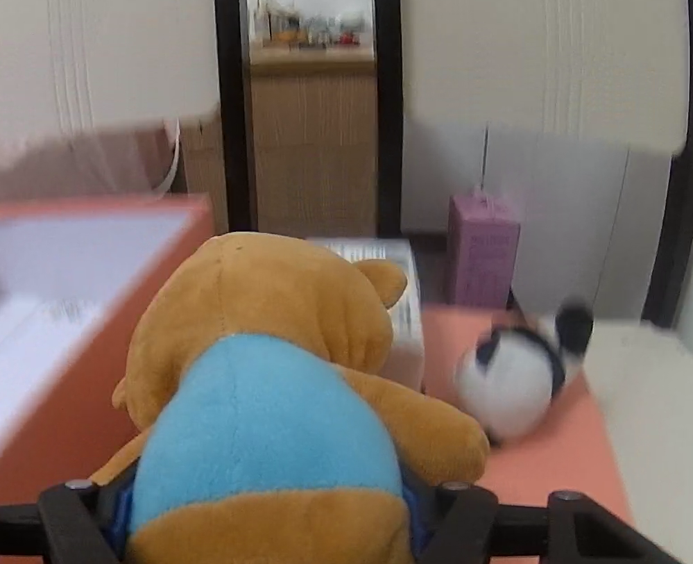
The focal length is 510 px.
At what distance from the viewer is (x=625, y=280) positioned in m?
0.61

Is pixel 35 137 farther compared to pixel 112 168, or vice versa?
pixel 112 168

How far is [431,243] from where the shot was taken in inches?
53.31

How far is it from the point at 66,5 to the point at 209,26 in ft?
0.47

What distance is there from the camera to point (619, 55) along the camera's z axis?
14.97 inches

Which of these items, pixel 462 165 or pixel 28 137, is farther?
pixel 462 165

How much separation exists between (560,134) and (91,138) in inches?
26.29

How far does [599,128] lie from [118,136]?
2.474 ft

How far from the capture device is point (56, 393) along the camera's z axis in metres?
0.20

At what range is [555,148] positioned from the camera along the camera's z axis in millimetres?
867

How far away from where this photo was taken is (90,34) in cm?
38.4

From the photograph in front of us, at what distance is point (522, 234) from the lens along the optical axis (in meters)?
1.05

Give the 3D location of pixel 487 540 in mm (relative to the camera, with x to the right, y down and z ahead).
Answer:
(24, 40, 74)

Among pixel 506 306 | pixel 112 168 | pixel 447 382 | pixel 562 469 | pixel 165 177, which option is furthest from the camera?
pixel 506 306

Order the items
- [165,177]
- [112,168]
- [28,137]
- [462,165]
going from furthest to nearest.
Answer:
[462,165]
[165,177]
[112,168]
[28,137]

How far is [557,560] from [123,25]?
47.0 cm

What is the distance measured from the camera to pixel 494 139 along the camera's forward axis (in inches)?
49.47

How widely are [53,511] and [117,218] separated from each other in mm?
389

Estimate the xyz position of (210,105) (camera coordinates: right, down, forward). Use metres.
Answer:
(-0.110, -0.152, 0.413)

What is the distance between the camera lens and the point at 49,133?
0.42 metres

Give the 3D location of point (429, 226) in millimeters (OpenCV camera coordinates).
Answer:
(220, -147, 1364)

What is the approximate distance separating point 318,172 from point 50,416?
29.45 inches

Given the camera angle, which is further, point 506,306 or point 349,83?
point 506,306
